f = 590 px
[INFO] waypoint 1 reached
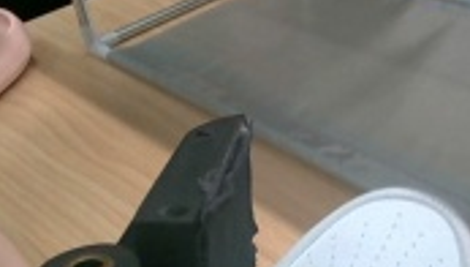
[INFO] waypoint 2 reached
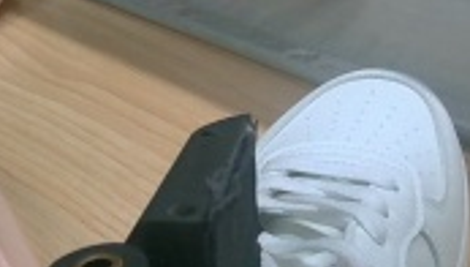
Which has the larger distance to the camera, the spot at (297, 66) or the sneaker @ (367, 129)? the spot at (297, 66)
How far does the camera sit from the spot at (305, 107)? 0.250 meters
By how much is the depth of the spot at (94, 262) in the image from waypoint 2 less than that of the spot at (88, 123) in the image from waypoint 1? 0.375 meters
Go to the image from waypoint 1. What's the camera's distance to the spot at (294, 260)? 0.237 meters
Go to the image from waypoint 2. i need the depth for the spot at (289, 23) 0.396 meters
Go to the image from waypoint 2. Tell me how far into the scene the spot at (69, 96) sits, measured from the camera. 0.381 meters
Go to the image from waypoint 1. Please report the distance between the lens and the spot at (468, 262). 0.222 meters
